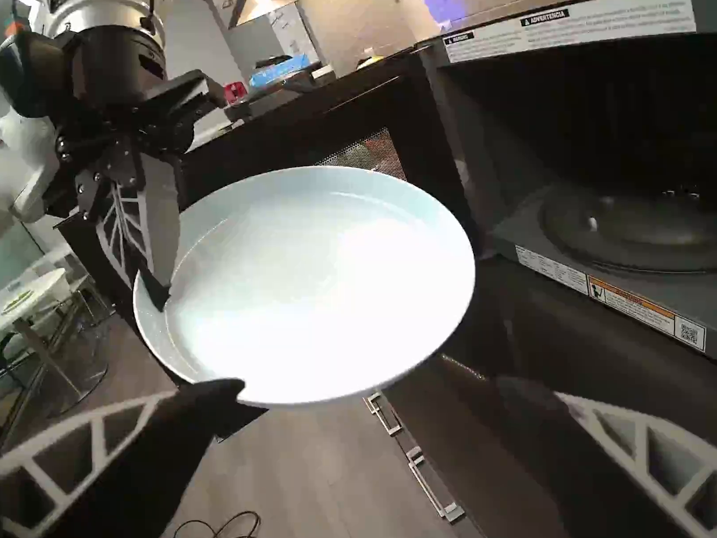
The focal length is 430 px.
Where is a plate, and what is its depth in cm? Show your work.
Pixel: (319, 279)
Endpoints: (133, 306), (474, 264)
Size in pixels = sqrt((474 - 133)^2 + (306 - 264)^2) = 344 px
Real size ≈ 18.2 cm
Depth = focal length * real size / size in pixels = 430 * 18.2 / 344 = 22.8 cm
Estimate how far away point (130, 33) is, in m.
0.246
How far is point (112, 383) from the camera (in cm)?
269.4
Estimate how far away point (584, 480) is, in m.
0.076
